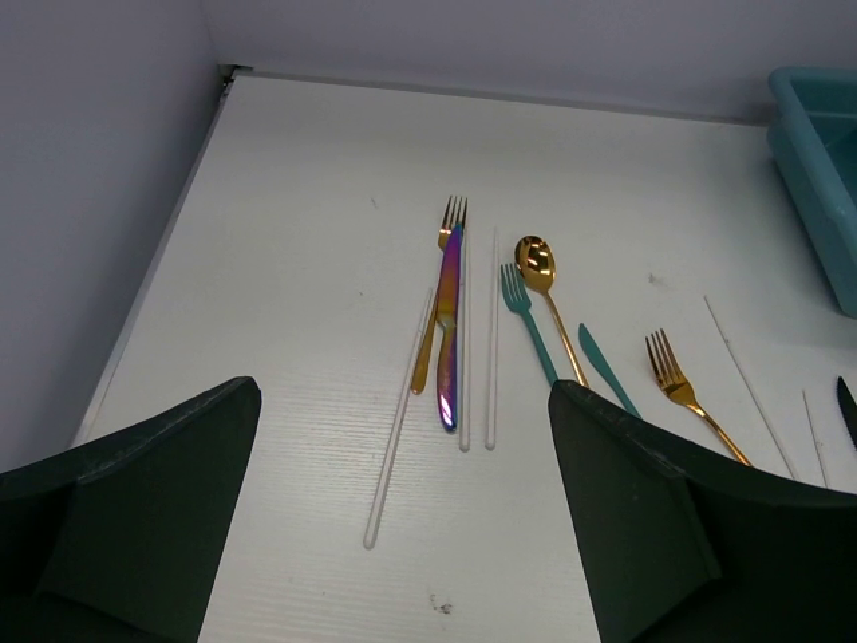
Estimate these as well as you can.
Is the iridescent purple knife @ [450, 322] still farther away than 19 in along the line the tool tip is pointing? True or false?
false
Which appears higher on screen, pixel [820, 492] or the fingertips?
the fingertips
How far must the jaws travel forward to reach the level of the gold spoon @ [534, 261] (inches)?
approximately 10.9 in
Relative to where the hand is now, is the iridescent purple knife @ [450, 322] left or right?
right
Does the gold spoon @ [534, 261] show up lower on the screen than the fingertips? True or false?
false
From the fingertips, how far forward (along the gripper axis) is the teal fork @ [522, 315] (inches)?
approximately 9.1 in
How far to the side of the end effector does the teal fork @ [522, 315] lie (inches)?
3.8 in right
